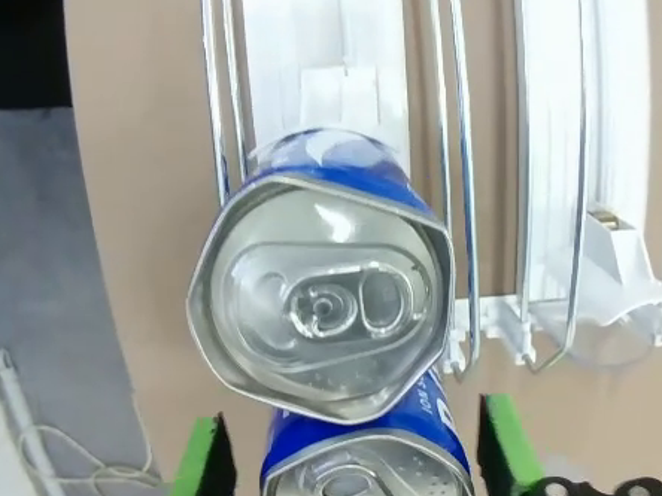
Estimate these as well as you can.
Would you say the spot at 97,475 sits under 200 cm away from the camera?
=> Yes.
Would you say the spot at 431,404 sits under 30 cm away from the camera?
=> Yes.
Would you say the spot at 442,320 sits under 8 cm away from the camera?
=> No.
